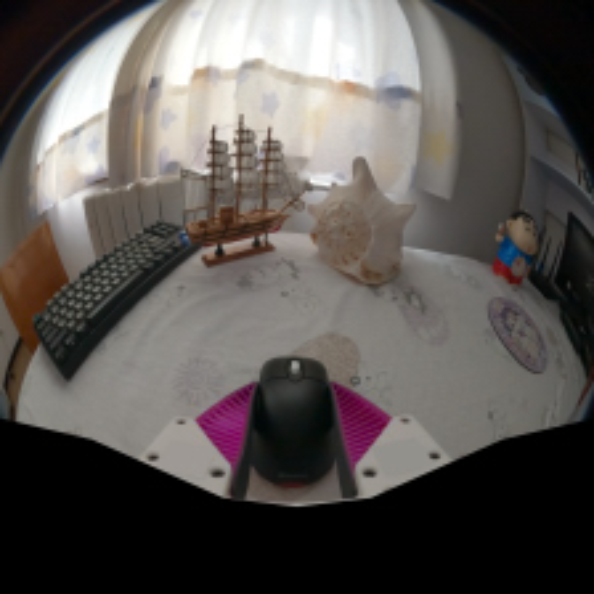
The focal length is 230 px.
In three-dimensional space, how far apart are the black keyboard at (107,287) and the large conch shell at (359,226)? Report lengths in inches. roughly 15.3 inches
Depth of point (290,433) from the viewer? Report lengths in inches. roughly 4.5 inches
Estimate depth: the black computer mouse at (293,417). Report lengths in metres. roughly 0.117 metres
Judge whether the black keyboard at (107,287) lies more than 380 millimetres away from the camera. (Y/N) N
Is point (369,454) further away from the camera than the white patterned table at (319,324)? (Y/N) N
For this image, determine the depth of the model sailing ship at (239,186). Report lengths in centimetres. roughly 31.3 centimetres
